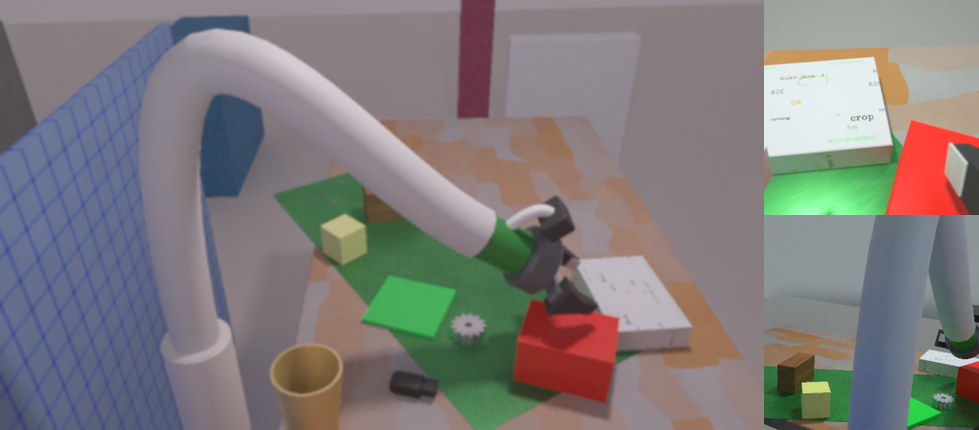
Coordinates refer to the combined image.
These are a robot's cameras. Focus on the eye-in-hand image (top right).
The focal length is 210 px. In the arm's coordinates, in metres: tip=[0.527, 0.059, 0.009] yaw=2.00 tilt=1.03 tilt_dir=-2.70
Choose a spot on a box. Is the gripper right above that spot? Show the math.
Box: at (804, 114)
Where the gripper would land, going straight down: (861, 208)
Offset right in the image ≈ -0.045 m
Offset up in the image ≈ 0.066 m
Image right, in the arm's axes = (cos(yaw), sin(yaw)) = (cos(2.00), sin(2.00)) = (-0.416, 0.909)
Image up, in the arm's axes = (-sin(yaw), cos(yaw)) = (-0.909, -0.416)
Move = offset right × image right + offset up × image up = -0.045 × (-0.416, 0.909) + 0.066 × (-0.909, -0.416) = (-0.041, -0.068) m
New position = tip + move = (0.527, 0.059) + (-0.041, -0.068) = (0.486, -0.009) m
Length of the move = √((-0.041)² + (-0.068)²) = 0.079 m
Lined up (within 0.02 m)? 0.079 ≥ 0.02, so no
